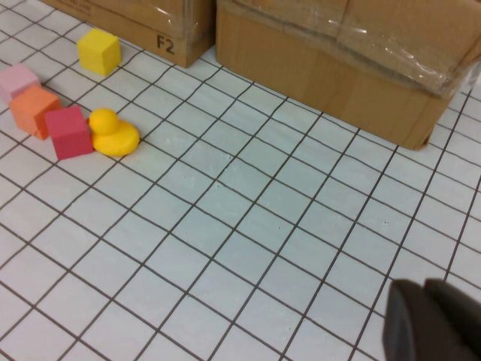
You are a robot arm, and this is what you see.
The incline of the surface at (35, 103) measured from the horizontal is 3 deg.
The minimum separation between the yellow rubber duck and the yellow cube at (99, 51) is 10 cm.
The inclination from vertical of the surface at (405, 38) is 4 deg.
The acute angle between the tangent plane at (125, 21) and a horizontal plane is 88 deg.
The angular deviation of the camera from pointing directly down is 39 deg.
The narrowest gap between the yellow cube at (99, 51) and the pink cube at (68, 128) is 9 cm.
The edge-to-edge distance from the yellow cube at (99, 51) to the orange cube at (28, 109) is 8 cm.
